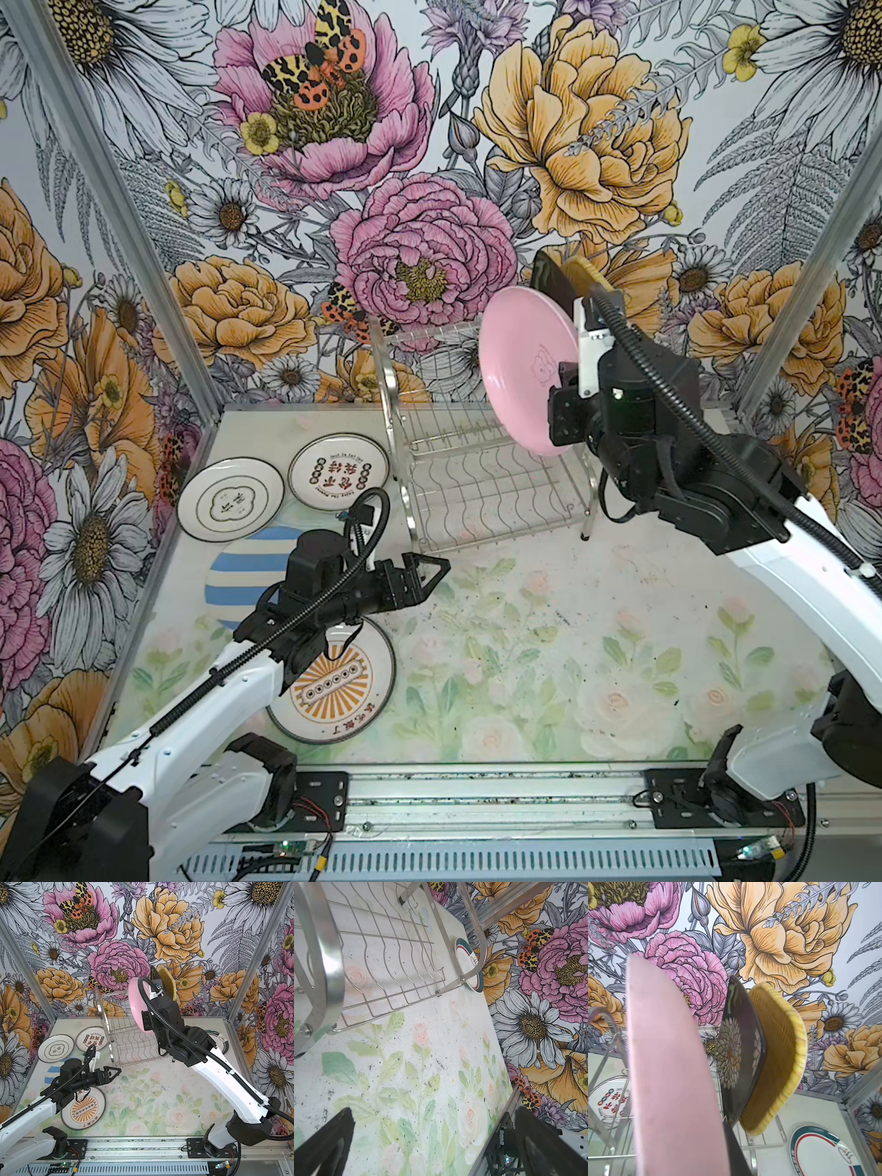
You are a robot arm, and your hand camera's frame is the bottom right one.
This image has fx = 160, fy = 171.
Prompt: how far away is the spot at (802, 1120) from the camera in this shot
Use cm. Number only.
Response: 62.6

Prompt: What's nearer the camera in this picture, the spot at (598, 916) or the black flowered plate @ (739, 1049)?
Response: black flowered plate @ (739, 1049)

Prompt: So how far away from us is the spot at (790, 1066) in this picture? Use cm. Number only.
Response: 19.1

Prompt: Distance of the spot at (706, 909) from the lens? Use cm. Number only.
Response: 40.7

